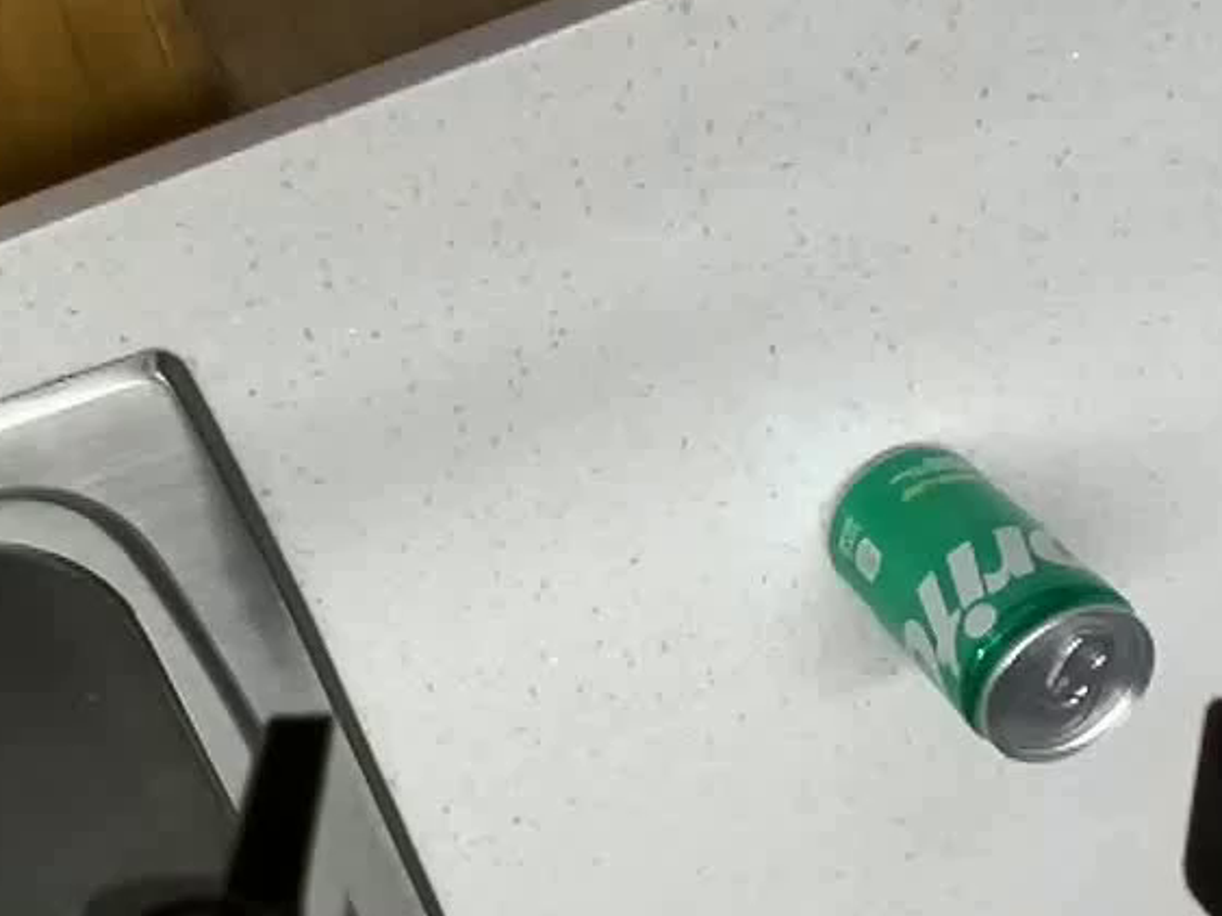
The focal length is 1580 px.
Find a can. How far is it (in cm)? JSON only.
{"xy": [1027, 641], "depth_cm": 44.0}
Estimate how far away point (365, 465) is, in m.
0.485
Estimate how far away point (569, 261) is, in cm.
46.7
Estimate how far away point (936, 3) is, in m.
0.454
